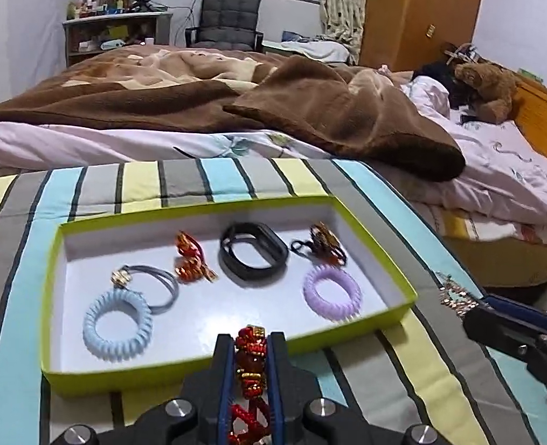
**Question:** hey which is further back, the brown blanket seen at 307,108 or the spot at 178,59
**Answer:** the spot at 178,59

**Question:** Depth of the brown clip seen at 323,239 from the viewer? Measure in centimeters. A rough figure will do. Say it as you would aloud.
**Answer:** thirty centimetres

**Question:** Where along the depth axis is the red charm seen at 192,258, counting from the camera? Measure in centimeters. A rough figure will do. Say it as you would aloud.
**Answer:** twenty-eight centimetres

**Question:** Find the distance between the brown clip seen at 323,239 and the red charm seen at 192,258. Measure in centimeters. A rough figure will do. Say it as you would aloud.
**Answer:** twelve centimetres

